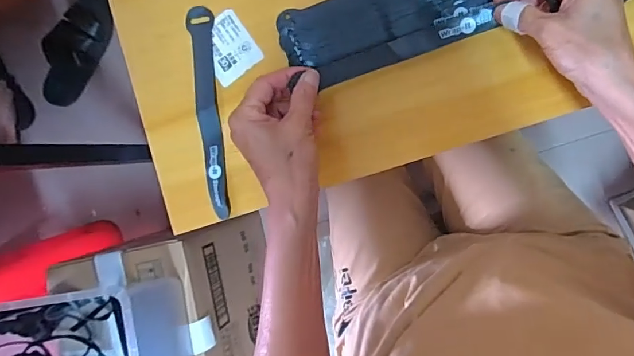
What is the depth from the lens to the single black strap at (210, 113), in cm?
40.3
